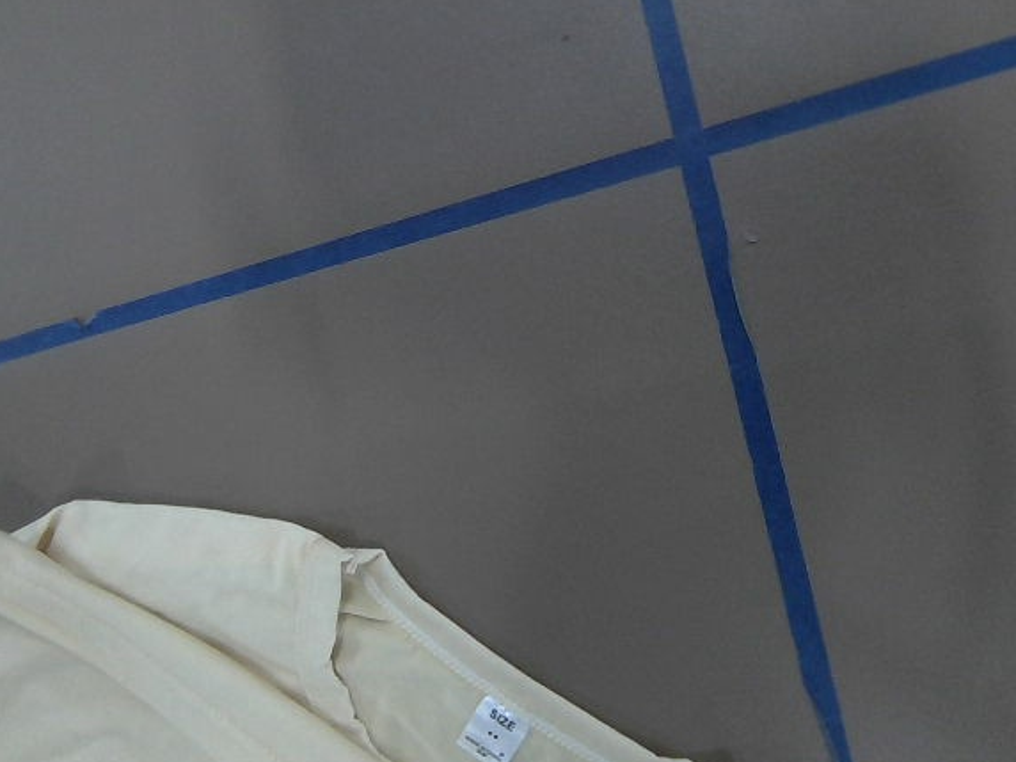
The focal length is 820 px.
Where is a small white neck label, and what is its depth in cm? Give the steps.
Position in the image: (492, 736)
Endpoints: (470, 720), (516, 750)
Span in pixels = √((516 − 470)² + (750 − 720)²) = 55 px
Real span ≈ 2.0 cm
Distance from the camera = focal length × real span ÷ span in pixels = 820 × 2.0 ÷ 55 = 29.8 cm
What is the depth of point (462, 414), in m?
0.315
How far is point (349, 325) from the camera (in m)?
0.327
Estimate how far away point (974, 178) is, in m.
0.266
